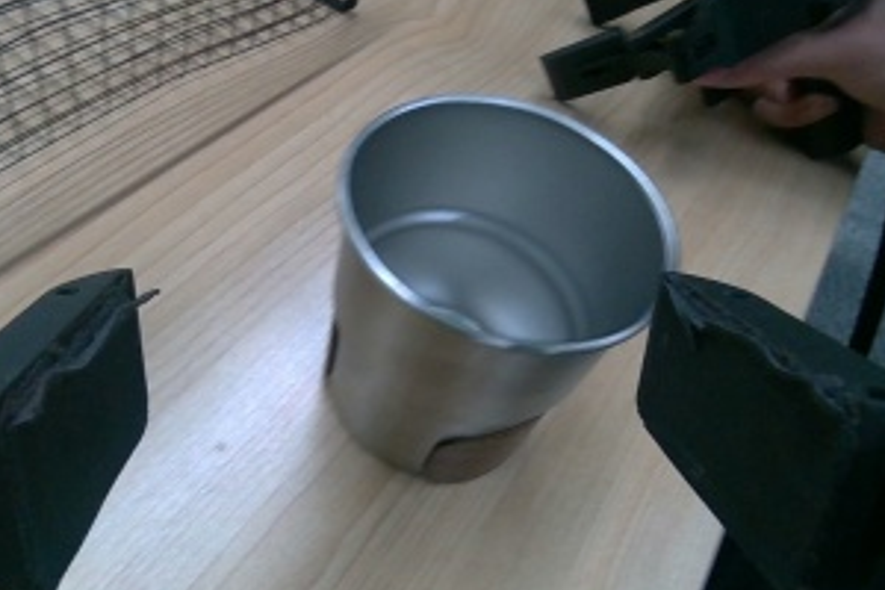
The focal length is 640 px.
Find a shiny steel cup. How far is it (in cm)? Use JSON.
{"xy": [511, 246], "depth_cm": 19.3}
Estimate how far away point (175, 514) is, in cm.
17.8
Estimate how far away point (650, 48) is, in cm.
26.9
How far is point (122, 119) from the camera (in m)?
0.266
